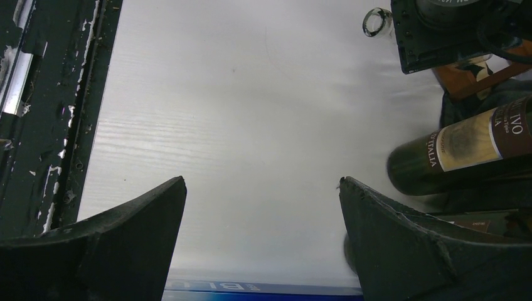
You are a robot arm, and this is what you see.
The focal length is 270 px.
Is the wine bottle at pixel (473,153) right of the gripper or left of it?
Answer:
The answer is right.
What's the approach distance from the fingertips to the wine bottle at pixel (473,153) in cm?
Answer:
8.2 centimetres forward.
